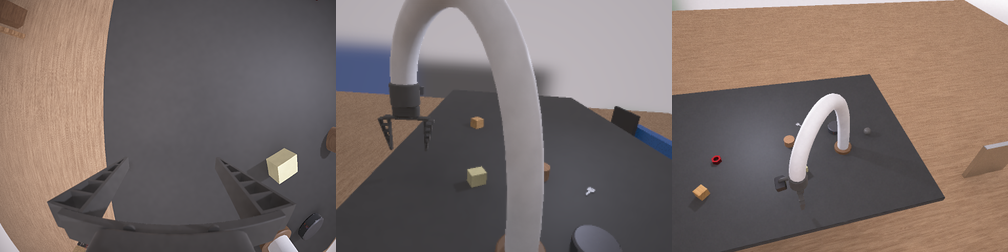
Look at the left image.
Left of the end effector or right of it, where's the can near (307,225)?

right

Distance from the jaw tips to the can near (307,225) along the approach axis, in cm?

5.0

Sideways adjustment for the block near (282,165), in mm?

169 right

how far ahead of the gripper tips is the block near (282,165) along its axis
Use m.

0.037

